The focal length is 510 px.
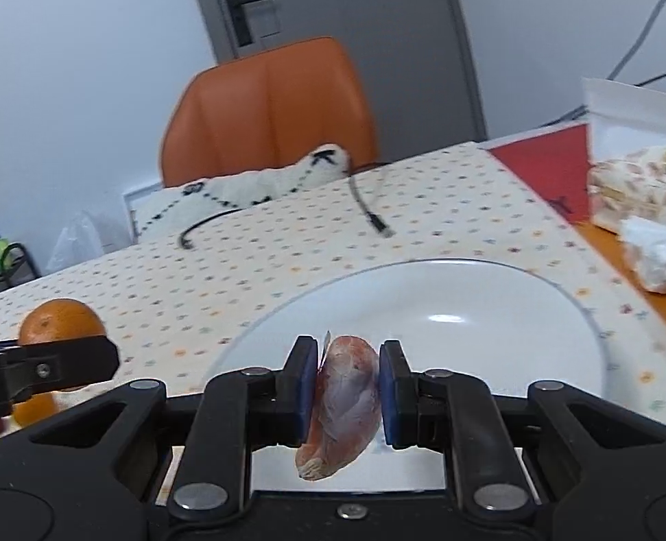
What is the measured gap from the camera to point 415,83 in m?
1.759

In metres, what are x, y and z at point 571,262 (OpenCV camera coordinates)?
(0.166, -0.004, 0.332)

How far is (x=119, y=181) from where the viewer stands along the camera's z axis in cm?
178.6

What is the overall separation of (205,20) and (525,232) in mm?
1548

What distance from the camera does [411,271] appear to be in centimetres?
32.4

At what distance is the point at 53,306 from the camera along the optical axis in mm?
194

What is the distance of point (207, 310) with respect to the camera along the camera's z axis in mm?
433

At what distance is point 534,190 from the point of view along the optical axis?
45.8cm

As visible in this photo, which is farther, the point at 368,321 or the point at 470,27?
the point at 470,27

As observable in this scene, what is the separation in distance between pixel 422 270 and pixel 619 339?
13.0 cm

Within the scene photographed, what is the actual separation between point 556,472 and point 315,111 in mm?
944

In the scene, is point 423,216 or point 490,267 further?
point 423,216

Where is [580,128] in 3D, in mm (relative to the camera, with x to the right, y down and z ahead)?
(307, -172, 565)

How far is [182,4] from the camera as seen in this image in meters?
1.538

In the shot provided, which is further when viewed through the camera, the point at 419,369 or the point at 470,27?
the point at 470,27

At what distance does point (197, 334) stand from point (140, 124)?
1543mm

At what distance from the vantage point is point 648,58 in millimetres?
795
